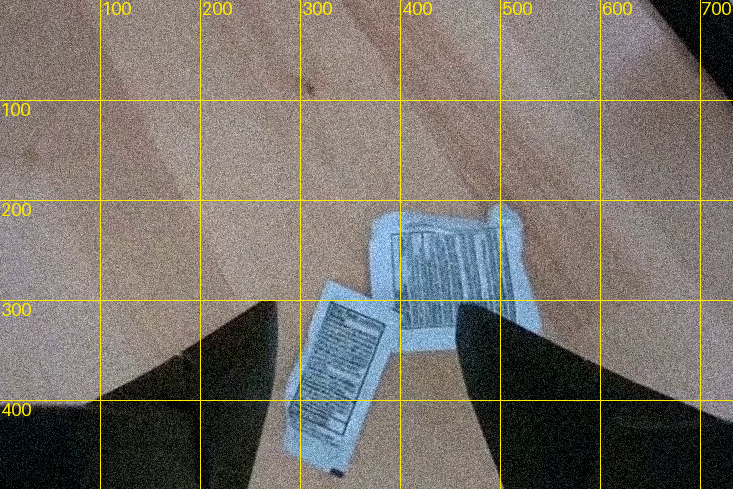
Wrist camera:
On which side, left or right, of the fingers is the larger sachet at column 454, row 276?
Pretty sure it's right.
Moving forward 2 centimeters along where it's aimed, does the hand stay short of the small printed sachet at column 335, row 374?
yes
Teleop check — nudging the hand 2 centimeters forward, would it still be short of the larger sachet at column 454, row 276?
yes
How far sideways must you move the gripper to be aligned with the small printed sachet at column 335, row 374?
I'd say 0.8 centimeters to the left.
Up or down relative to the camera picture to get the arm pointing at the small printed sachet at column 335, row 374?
Go down to aim at the small printed sachet at column 335, row 374.
